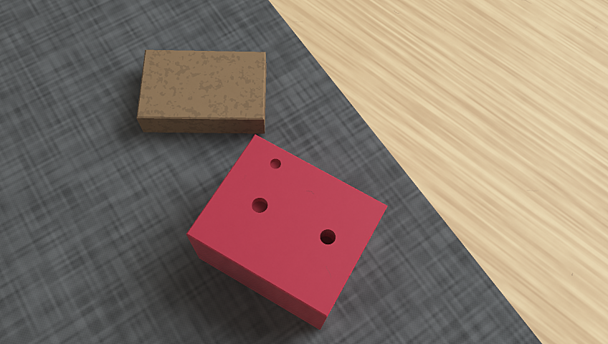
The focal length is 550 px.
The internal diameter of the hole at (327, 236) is 7 mm.
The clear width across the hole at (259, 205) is 8 mm.
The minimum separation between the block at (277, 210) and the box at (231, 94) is 23 mm.
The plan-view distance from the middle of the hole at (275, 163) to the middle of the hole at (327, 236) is 45 mm.
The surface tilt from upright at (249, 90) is 90°.
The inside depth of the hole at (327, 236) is 12 mm.
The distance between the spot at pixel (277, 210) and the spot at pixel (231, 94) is 89 mm.
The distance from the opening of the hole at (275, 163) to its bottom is 3 mm.
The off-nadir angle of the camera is 23°.
